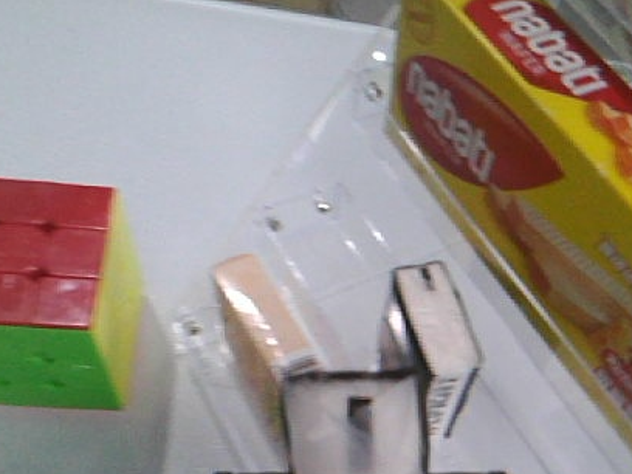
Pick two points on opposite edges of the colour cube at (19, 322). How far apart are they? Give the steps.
True span ~ 12.2 cm
Endpoints: (14, 403), (30, 182)
Span in the image = sqrt((30 - 14)**2 + (403 - 182)**2) = 222 px
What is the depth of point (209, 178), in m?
0.54
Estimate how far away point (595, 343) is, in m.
0.29
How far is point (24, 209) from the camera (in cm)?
39.5
